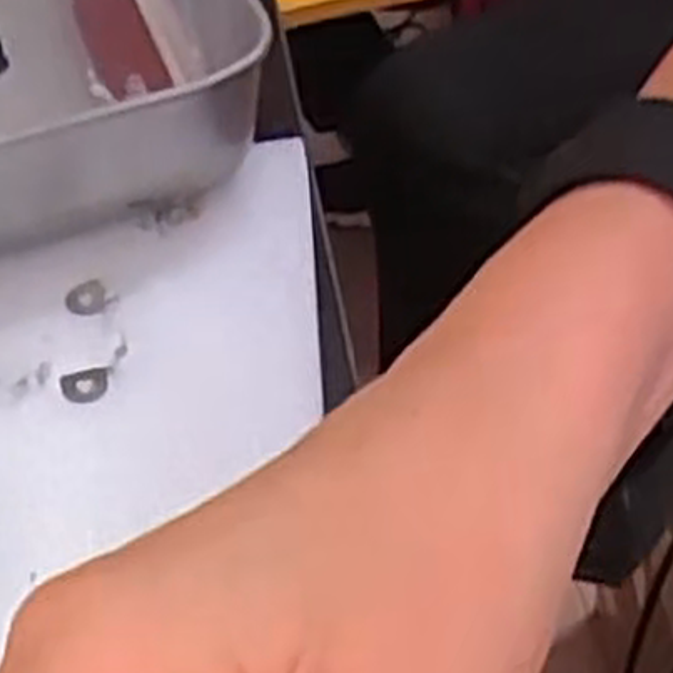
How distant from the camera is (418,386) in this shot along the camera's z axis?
8.12 inches

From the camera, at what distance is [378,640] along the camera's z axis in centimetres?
17.4

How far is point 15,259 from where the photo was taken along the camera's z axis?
0.37 metres

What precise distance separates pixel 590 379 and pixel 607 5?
838 millimetres

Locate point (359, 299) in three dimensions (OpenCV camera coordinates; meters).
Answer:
(0.028, -0.039, 1.449)

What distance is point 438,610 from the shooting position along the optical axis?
177 mm

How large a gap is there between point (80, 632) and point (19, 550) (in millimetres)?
139

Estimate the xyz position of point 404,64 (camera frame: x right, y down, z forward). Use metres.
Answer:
(0.051, -0.195, 0.948)

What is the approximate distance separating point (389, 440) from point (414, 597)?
0.03 metres

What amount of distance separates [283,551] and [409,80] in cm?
80.1

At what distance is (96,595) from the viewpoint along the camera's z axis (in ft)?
0.57

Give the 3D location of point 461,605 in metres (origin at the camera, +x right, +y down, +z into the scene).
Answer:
(0.018, 0.038, 0.179)

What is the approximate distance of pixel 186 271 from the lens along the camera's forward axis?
366 mm

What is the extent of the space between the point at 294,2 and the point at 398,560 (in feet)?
2.61

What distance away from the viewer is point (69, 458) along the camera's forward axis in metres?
0.32

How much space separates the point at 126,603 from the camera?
0.566ft

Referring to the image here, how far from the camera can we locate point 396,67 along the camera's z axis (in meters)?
0.95
